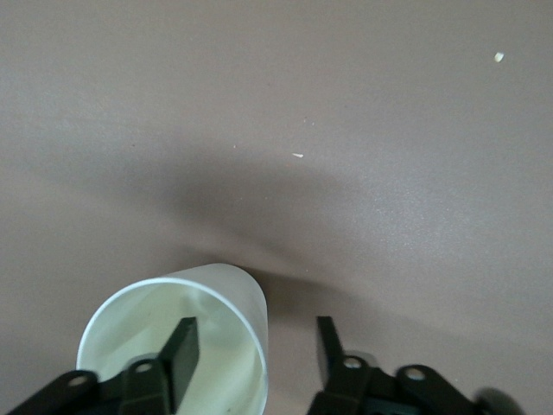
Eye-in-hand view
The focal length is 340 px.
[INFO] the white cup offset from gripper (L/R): Left by 2.3 inches.
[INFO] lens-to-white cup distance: 6.2 inches.
